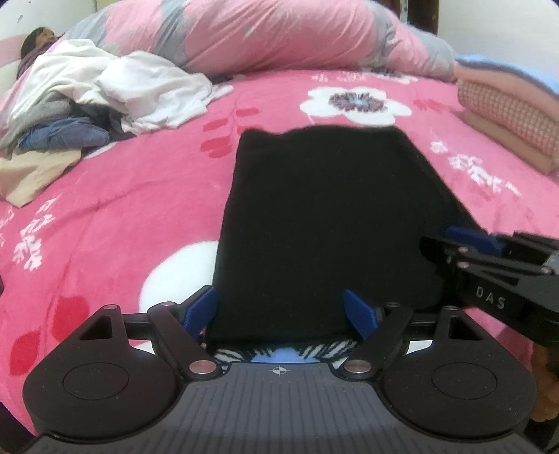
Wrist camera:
### Estimate depth: the spot at pixel <63, 225>. [centimetres] A rough figure will do.
Roughly 24 centimetres.

### Estimate depth: the spot at pixel <213, 156>. [centimetres] A rough figure will do.
Roughly 34 centimetres.

### Estimate depth: the spot at pixel <204, 363>. [centimetres] A rough figure will do.
Roughly 6 centimetres.

### Estimate depth: the spot at pixel <255, 227>. [centimetres] A rough figure will do.
Roughly 21 centimetres.

### Estimate depth: the spot at pixel <219, 325>. [centimetres] A rough figure will do.
Roughly 15 centimetres.

### Estimate depth: the spot at pixel <161, 104>. [centimetres] A rough figure will do.
Roughly 46 centimetres.

### From the camera, how far is the spot at pixel <497, 273>? [centimetres] A rough figure will do.
10 centimetres or so.

### How distant is the spot at pixel <219, 325> from the spot at pixel <497, 273>? [centimetres] A rough figure will do.
My estimate is 17 centimetres.

